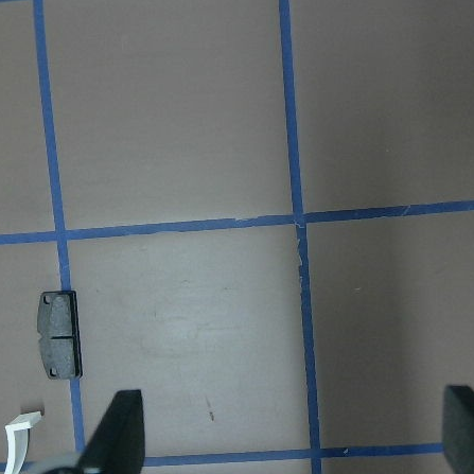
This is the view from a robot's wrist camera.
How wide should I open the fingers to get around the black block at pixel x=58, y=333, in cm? 4.0
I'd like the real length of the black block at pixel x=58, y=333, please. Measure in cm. 8.9
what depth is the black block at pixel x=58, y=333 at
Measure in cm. 49.1
